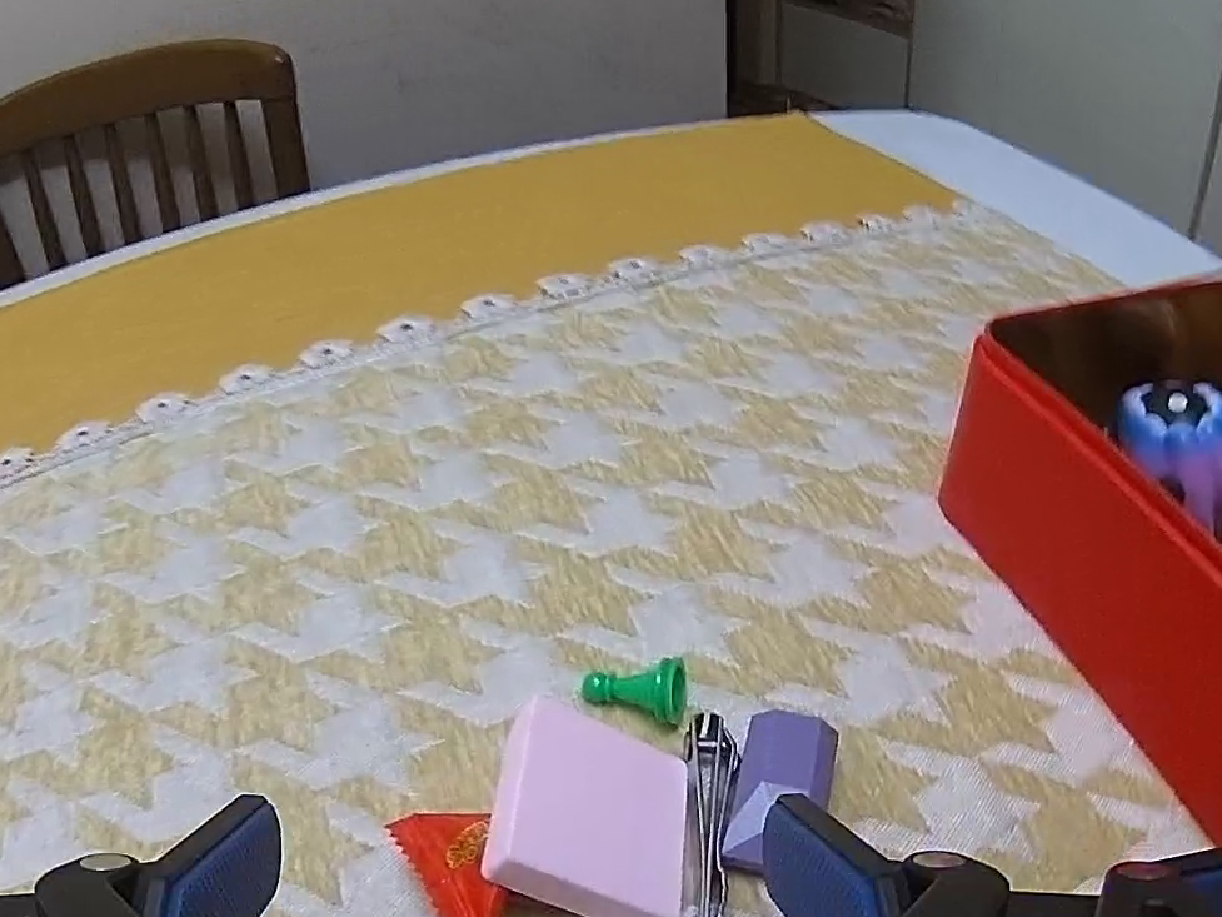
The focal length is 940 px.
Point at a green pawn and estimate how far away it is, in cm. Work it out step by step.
Position in the image: (634, 686)
Edges: (597, 670), (689, 696)
Size in the image = √((689 - 597)² + (696 - 670)²) = 96 px
Physical size ≈ 2.4 cm
Depth = focal length · physical size / size in the image = 940 · 2.4 / 96 = 23.5 cm
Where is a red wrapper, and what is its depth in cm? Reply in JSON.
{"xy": [452, 865], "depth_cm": 18.4}
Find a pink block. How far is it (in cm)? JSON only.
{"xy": [590, 831], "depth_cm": 18.8}
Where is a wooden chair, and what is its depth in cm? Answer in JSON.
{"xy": [126, 146], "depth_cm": 94.8}
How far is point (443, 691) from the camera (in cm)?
24.3
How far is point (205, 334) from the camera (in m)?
0.39
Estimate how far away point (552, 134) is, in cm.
121.0
